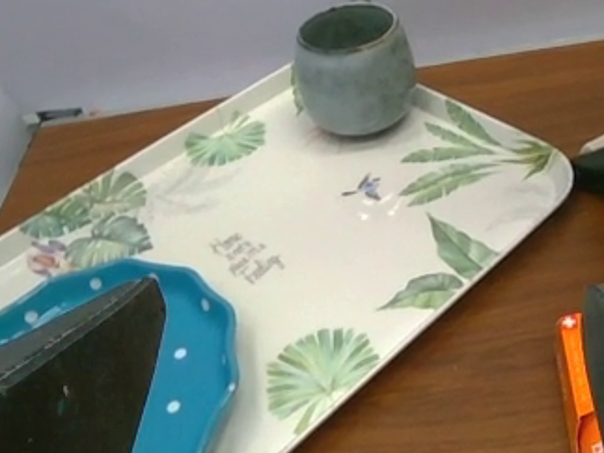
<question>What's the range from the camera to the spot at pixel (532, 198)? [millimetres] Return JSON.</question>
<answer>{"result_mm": 500}</answer>
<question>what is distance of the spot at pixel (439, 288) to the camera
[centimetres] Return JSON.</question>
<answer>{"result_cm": 46.4}</answer>
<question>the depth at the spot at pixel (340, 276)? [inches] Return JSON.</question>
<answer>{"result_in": 19.3}</answer>
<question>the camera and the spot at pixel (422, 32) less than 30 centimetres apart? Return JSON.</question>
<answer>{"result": false}</answer>
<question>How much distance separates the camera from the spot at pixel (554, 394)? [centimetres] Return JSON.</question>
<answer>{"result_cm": 39.7}</answer>
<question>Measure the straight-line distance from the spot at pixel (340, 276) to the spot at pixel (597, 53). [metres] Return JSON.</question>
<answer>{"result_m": 0.327}</answer>
